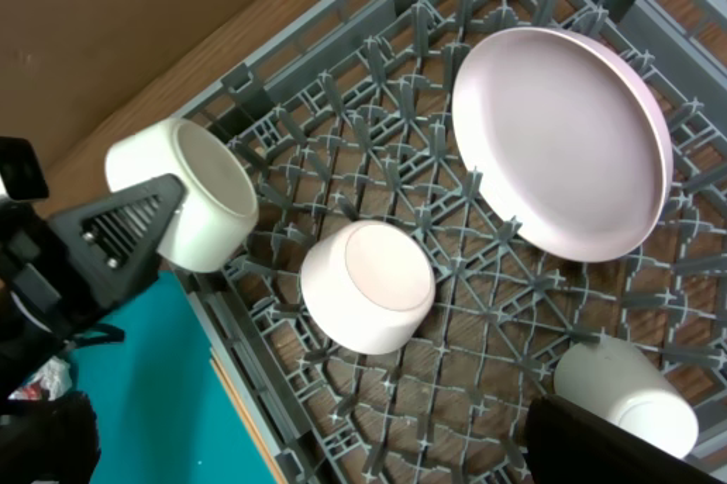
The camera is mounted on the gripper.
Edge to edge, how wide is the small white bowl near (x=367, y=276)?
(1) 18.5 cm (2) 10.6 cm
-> 2
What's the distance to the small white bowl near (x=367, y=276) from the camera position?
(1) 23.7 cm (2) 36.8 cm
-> 2
